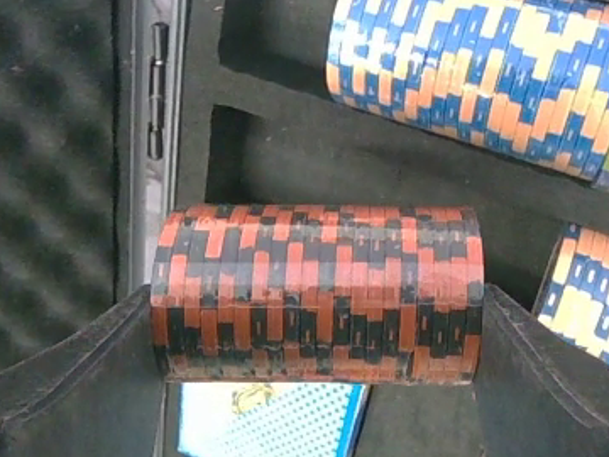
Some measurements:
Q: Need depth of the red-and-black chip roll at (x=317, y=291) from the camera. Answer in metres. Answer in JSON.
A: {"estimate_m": 0.13}
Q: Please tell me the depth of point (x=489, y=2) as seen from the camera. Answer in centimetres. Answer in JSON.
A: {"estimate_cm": 14}
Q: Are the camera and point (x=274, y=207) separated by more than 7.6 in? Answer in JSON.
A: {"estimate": false}
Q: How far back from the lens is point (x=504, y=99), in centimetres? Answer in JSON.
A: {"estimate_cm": 14}
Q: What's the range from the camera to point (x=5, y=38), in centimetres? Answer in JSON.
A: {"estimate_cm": 20}
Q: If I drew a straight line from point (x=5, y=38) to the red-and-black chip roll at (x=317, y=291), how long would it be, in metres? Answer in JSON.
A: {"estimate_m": 0.13}
